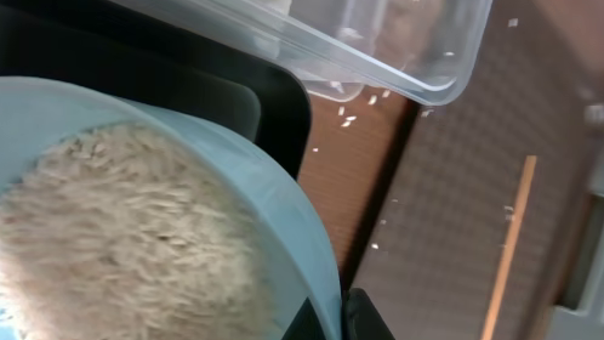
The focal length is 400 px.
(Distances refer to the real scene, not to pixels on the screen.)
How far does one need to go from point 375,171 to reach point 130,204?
0.201 m

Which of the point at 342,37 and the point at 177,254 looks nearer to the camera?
the point at 177,254

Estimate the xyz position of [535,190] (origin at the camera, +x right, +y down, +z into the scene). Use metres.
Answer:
(0.249, 0.021, 0.400)

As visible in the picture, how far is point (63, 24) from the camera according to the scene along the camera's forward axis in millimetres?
176

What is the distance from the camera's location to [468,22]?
0.160 meters

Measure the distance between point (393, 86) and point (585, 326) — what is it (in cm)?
47.1

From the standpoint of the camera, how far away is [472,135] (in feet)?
1.079

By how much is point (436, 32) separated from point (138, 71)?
0.140 m

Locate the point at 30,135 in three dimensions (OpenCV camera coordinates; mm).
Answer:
(-72, -9, 110)

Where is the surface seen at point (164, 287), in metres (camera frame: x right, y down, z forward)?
(-0.039, 0.034, 0.117)

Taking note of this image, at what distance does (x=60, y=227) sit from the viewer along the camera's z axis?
0.118 meters

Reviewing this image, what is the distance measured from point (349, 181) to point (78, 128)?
7.58 inches

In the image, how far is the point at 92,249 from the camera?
0.389ft

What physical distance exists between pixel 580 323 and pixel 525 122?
0.881 ft

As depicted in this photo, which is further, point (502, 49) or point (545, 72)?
point (545, 72)

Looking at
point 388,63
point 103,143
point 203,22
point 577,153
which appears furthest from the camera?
point 577,153

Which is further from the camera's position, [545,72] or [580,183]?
[580,183]

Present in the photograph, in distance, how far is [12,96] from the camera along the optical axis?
103mm

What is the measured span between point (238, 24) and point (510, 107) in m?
0.303

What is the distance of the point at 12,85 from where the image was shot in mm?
101

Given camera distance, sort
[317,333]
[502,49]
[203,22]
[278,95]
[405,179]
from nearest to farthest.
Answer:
[317,333], [203,22], [278,95], [405,179], [502,49]

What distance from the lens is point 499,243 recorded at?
1.259 ft

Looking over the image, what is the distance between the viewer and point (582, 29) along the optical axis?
392 millimetres
